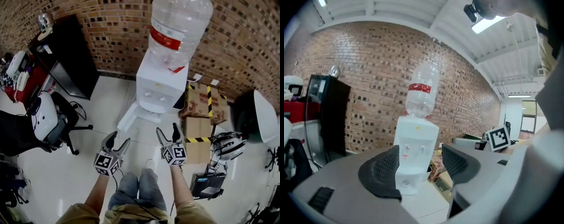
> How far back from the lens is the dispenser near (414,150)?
47.1 cm
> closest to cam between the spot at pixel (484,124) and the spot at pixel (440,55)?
The spot at pixel (440,55)
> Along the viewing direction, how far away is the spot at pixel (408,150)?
46.1 cm
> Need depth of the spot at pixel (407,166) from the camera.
47.3 cm
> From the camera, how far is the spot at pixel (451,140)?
134.4 cm
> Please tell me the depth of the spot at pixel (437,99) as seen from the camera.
112.2 cm
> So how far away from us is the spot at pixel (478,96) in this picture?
165.9 cm
